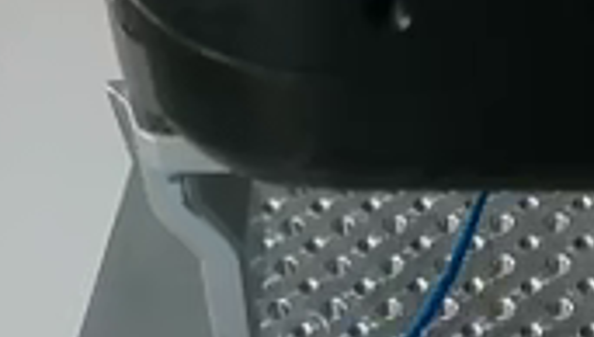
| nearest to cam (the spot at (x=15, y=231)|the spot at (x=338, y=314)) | The spot at (x=338, y=314). |
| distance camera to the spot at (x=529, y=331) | 36.2 cm. |
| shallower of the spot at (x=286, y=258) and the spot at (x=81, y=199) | The spot at (x=286, y=258). |
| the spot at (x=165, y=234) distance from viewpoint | 42.1 cm. |
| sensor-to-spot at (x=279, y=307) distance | 38.8 cm. |
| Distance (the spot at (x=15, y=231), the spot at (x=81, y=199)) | 9.4 cm. |
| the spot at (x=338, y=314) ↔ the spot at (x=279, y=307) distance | 2.2 cm. |
